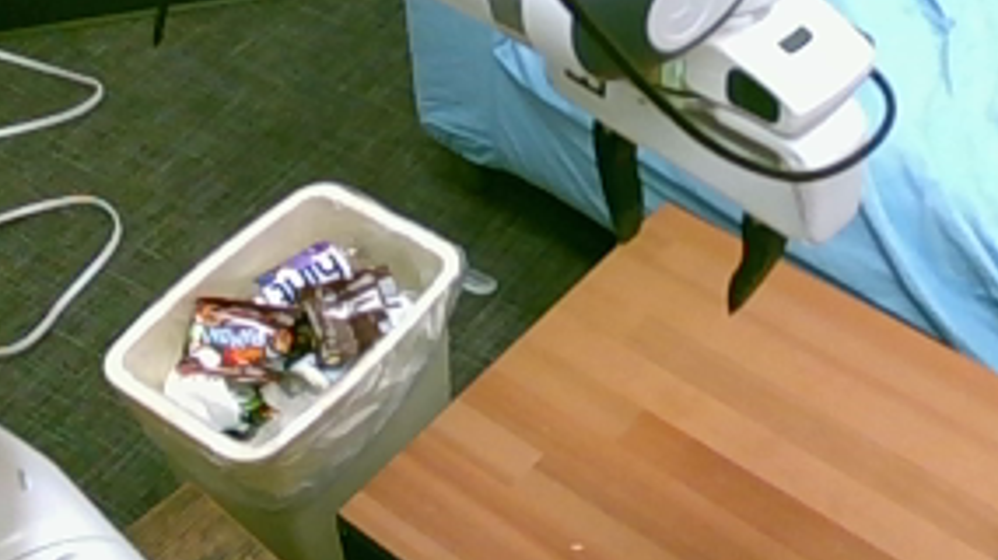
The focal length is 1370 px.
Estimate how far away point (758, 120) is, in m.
0.67
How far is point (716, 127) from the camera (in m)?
0.71
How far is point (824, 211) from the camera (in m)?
0.69
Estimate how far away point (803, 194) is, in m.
0.68
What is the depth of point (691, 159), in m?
0.74
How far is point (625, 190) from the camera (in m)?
0.82
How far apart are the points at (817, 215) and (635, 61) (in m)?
0.16
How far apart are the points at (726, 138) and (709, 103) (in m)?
0.02
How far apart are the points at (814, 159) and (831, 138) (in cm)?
1.5
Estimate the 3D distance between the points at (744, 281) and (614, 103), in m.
0.13
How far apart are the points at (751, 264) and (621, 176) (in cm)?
9.9
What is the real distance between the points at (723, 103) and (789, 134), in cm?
3.9
